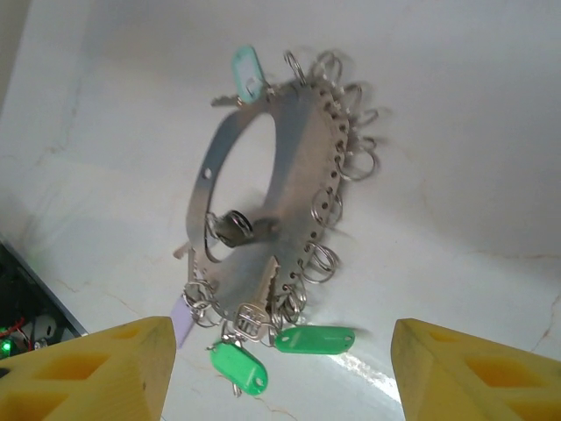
Looking at the gripper, is the keys at column 232, row 226 off to its left or its right? From what I can see, left.
What's the approach-axis offset to the keys at column 232, row 226 from the fingertips? 13.2 cm ahead.
